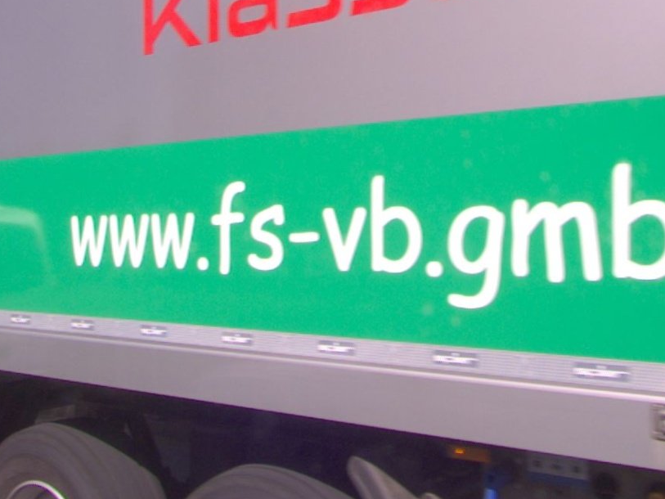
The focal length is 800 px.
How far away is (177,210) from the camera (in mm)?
2226

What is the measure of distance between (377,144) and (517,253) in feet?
1.20

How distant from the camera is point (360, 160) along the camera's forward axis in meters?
1.90

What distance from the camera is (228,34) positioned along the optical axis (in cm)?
207

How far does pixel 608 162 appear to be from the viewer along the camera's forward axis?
1.37 m

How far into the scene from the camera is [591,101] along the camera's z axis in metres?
1.37

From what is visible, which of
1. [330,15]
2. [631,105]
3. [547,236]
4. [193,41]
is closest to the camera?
[631,105]

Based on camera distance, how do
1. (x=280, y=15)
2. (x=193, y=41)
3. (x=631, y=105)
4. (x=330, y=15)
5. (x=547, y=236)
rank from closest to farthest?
(x=631, y=105)
(x=547, y=236)
(x=330, y=15)
(x=280, y=15)
(x=193, y=41)

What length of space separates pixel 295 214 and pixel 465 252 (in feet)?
1.60

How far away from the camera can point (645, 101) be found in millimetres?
1313

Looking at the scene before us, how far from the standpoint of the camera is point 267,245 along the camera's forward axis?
2.02 metres

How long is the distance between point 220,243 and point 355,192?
1.74ft

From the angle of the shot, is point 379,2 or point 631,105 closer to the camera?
point 631,105

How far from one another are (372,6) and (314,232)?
0.53m

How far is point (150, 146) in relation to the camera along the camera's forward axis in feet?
7.56

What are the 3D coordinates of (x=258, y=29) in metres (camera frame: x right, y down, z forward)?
(-0.18, -0.53, 2.01)

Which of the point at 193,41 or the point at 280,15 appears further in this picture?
the point at 193,41

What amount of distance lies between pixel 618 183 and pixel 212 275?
110 centimetres

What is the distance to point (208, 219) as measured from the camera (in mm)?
2153

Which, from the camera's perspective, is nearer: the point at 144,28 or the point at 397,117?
the point at 397,117

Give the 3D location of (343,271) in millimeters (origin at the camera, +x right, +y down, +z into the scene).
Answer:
(29, 48, 1891)

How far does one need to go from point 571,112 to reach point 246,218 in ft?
3.08

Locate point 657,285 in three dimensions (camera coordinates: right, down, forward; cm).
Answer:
(69, 7, 165)
